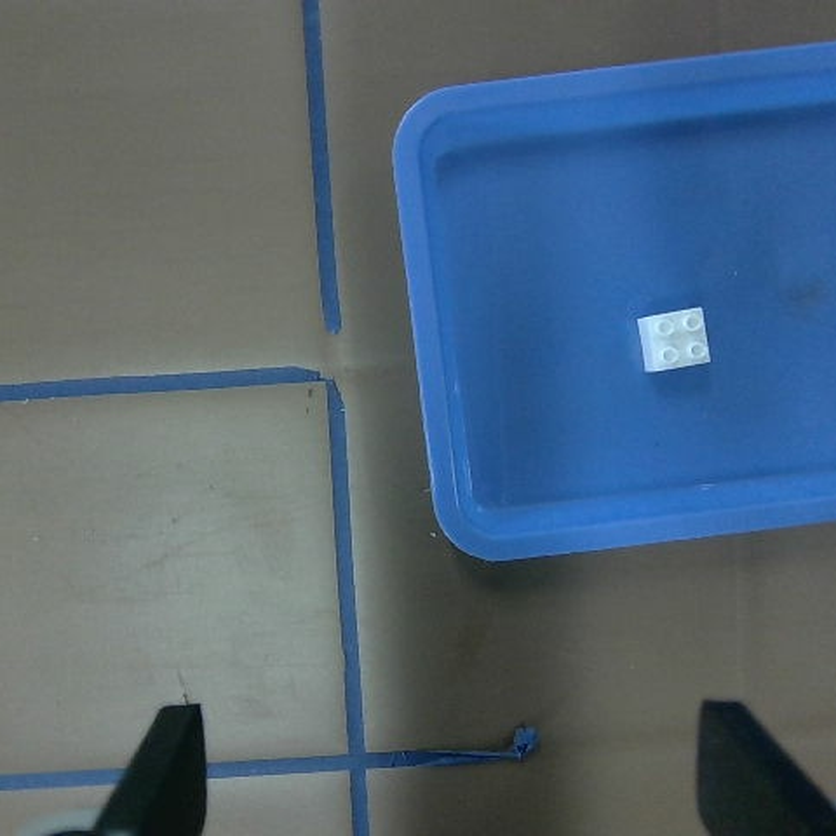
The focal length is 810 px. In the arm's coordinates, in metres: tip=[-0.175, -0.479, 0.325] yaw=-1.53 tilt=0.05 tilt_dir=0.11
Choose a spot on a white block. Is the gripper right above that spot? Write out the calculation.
White block: pixel (673, 338)
Going straight down, the gripper lands at: (416, 486)
Error right in the picture ≈ 0.148 m
Error up in the picture ≈ 0.088 m
Picture right, in the arm's axes = (cos(yaw), sin(yaw)) = (cos(-1.53), sin(-1.53)) = (0.041, -0.999)
Picture up, in the arm's axes = (-sin(yaw), cos(yaw)) = (0.999, 0.041)
Move = error right × picture right + error up × picture up = 0.148 × (0.041, -0.999) + 0.088 × (0.999, 0.041) = (0.094, -0.144) m
New position = tip + move = (-0.175, -0.479) + (0.094, -0.144) = (-0.081, -0.623) m
Length of the move = √(0.094² + (-0.144)²) = 0.172 m
Lined up (within 0.02 m)? 0.172 ≥ 0.02, so no
